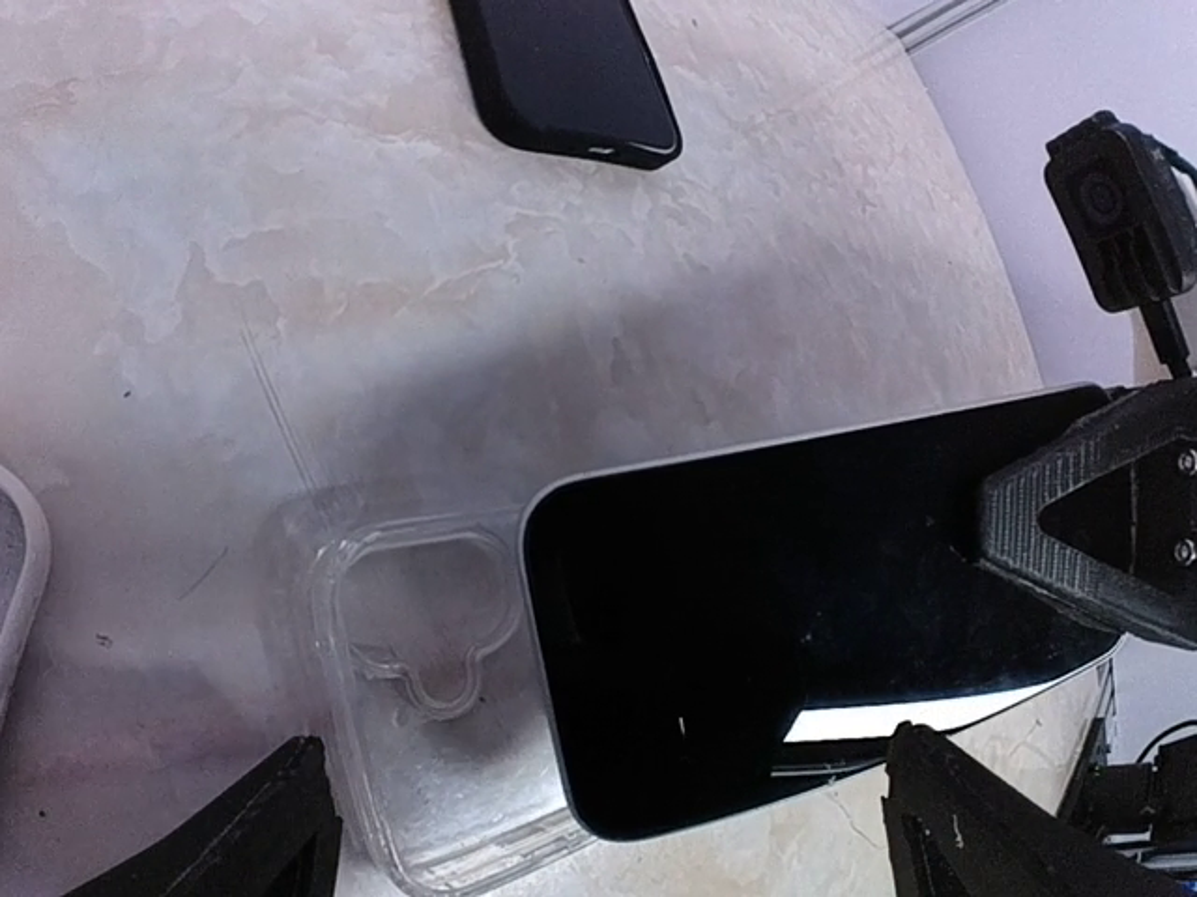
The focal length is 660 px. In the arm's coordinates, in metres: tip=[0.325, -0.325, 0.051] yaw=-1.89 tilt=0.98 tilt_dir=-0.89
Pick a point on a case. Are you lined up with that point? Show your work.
Case: at (404, 720)
Going straight down, the gripper lands at: (554, 765)
Error right in the image ~ -0.016 m
Error up in the image ~ 0.006 m
Image right, in the arm's axes = (cos(yaw), sin(yaw)) = (cos(-1.89), sin(-1.89)) = (-0.314, -0.949)
Image up, in the arm's axes = (-sin(yaw), cos(yaw)) = (0.949, -0.314)
Move = error right * image right + error up * image up = -0.016 * (-0.314, -0.949) + 0.006 * (0.949, -0.314) = (0.011, 0.013) m
Goal = tip + move = (0.325, -0.325) + (0.011, 0.013) = (0.336, -0.312) m
Distance to move = sqrt(0.011**2 + 0.013**2) = 0.017 m
Lined up (within 0.02 m)? 0.017 < 0.02, so yes
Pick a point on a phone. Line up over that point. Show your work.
Phone: at (803, 615)
Going straight down, the gripper lands at: (554, 765)
Error right in the image ~ 0.036 m
Error up in the image ~ 0.026 m
Image right, in the arm's axes = (cos(yaw), sin(yaw)) = (cos(-1.89), sin(-1.89)) = (-0.314, -0.949)
Image up, in the arm's axes = (-sin(yaw), cos(yaw)) = (0.949, -0.314)
Move = error right * image right + error up * image up = 0.036 * (-0.314, -0.949) + 0.026 * (0.949, -0.314) = (0.013, -0.042) m
Goal = tip + move = (0.325, -0.325) + (0.013, -0.042) = (0.338, -0.367) m
Distance to move = sqrt(0.013**2 + (-0.042)**2) = 0.044 m
Already lined up (within 0.02 m)? 0.044 >= 0.02, so no
